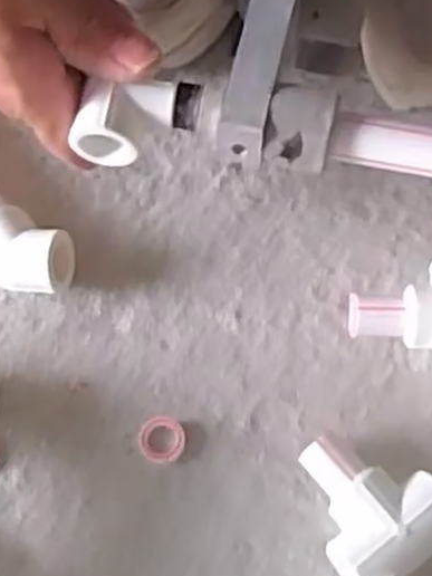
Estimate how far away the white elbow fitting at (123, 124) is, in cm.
37.3
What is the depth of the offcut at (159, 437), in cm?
40.4
